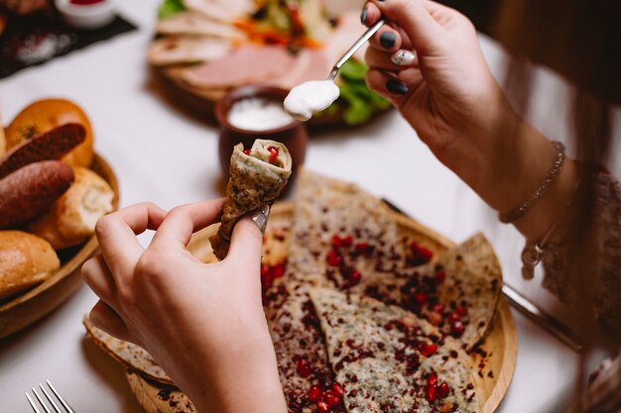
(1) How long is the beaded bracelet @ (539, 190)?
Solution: 6.6 cm
